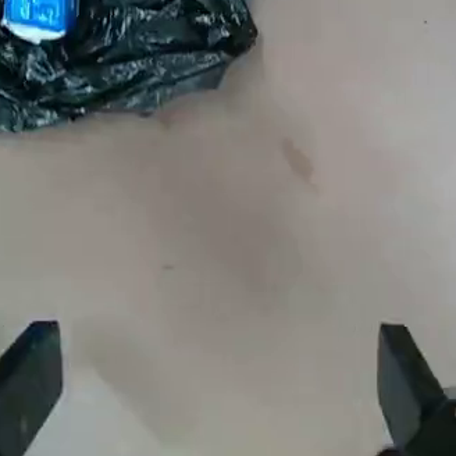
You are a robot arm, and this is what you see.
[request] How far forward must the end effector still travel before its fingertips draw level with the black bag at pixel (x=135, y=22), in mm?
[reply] approx. 395 mm
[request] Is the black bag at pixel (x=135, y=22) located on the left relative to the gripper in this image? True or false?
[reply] true
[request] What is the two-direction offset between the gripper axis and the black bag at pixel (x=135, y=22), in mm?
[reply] left: 113 mm / up: 134 mm
